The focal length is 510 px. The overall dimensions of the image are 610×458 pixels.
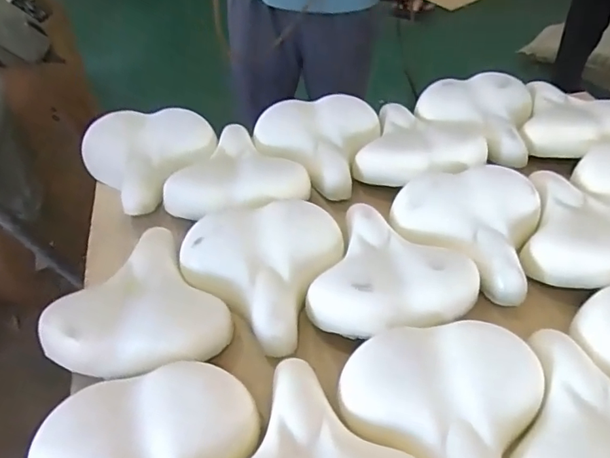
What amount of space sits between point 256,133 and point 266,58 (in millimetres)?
481

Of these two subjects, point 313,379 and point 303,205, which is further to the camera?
point 303,205

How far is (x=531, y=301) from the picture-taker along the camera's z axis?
747 millimetres

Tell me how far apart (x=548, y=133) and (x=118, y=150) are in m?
0.805

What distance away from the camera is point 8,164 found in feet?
4.361

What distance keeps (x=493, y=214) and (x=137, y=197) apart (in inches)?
23.37

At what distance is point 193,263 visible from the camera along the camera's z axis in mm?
755

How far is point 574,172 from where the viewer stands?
892mm

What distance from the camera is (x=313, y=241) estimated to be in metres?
0.763

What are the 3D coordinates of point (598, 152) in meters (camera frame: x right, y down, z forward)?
(0.511, -0.133, 0.893)

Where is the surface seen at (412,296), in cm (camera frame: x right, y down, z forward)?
(14.1, 8.8, 67.5)

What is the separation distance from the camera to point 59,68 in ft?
5.045

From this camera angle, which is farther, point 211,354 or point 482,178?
point 482,178

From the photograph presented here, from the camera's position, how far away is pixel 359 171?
92.6cm

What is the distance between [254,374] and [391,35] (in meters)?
1.181

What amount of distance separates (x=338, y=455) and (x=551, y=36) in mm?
2362

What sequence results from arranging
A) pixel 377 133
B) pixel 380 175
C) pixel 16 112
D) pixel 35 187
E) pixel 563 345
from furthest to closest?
pixel 35 187, pixel 16 112, pixel 377 133, pixel 380 175, pixel 563 345

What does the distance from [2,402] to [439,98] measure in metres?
1.553

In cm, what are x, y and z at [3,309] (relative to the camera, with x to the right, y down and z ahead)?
(-95.1, 25.5, 161.9)

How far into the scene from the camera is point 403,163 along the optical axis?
90.4cm

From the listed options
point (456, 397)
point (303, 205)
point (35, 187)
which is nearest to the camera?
point (456, 397)

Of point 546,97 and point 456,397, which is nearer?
point 456,397

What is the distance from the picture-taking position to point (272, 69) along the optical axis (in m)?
1.401
